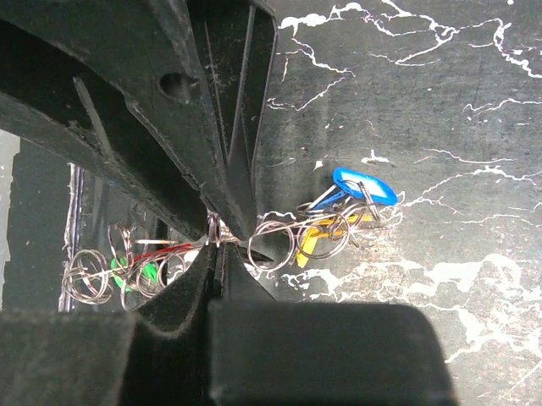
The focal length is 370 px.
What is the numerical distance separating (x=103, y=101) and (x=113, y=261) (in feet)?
0.617

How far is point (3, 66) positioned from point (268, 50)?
0.277ft

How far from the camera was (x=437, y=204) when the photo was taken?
0.232 m

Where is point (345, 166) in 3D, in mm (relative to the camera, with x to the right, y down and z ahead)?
(46, -23, 239)

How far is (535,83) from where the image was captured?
23.3cm

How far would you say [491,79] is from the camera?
0.772 ft

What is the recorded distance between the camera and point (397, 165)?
23.6cm

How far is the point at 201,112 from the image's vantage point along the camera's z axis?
0.273 feet

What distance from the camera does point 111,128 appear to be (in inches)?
3.61

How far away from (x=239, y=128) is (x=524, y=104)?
0.195m

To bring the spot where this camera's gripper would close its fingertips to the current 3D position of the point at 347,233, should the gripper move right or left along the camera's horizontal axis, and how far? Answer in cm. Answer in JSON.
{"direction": "right", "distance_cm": 6.8}

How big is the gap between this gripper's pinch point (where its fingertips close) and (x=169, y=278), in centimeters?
11.2

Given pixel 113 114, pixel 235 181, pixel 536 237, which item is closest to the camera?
pixel 113 114

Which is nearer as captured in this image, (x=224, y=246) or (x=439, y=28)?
(x=224, y=246)

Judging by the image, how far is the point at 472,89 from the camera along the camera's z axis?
0.773ft

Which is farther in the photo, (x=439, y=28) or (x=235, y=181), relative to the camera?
(x=439, y=28)

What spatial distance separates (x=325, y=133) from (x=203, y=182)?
149mm

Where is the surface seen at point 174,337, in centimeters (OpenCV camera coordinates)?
(-1.1, 1.6, 4.2)

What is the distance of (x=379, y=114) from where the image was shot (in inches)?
9.43

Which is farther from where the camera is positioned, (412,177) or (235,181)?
(412,177)

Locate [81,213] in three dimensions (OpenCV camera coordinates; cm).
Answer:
(-13.6, 0.8, 25.2)

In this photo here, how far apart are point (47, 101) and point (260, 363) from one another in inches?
2.99

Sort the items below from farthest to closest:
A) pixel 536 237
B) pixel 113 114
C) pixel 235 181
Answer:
pixel 536 237, pixel 235 181, pixel 113 114

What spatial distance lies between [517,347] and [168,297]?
8.81 inches

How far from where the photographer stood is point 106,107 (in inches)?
3.49

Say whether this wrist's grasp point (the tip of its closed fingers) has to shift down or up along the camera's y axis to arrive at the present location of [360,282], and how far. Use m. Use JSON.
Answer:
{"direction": "down", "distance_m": 0.031}

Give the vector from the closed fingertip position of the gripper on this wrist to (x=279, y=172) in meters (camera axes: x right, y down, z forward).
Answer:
(0.027, -0.039, 0.094)
